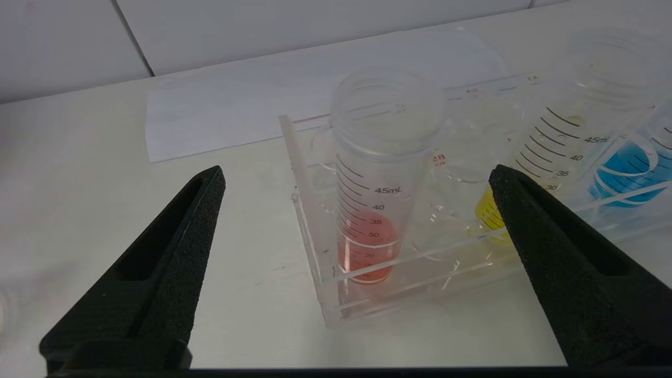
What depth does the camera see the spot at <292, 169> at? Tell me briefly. 23.8 cm.
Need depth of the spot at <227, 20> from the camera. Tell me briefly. Maybe 29.6 cm.
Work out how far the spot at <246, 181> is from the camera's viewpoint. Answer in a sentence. The spot at <246, 181> sits about 23.3 cm away.
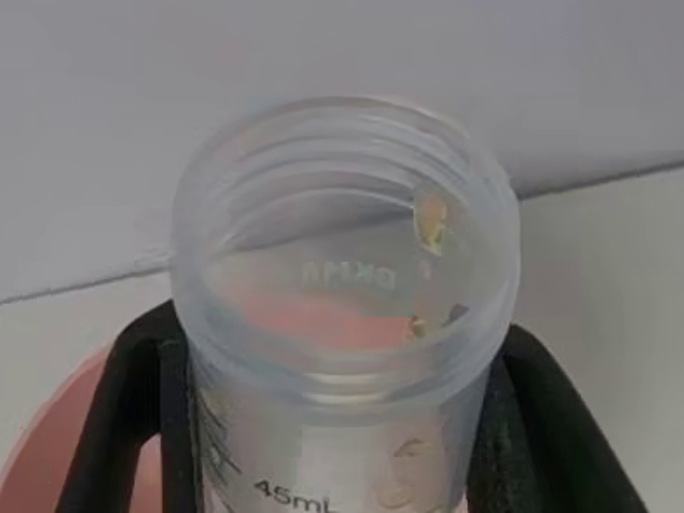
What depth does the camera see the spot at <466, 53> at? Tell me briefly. 35.0 cm.
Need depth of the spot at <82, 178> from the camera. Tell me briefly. Maybe 37.6 cm.
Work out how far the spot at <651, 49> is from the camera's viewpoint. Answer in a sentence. The spot at <651, 49> sits about 35.9 cm away.
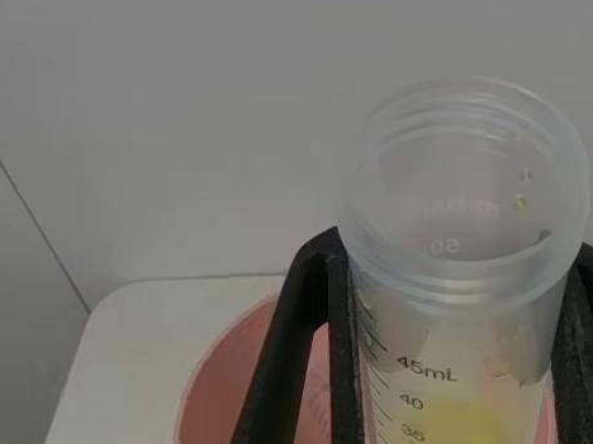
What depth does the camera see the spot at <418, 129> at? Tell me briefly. 11.6 cm.
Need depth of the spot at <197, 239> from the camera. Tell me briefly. Maybe 45.7 cm.
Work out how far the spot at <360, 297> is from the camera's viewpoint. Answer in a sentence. The spot at <360, 297> sits about 11.4 cm away.
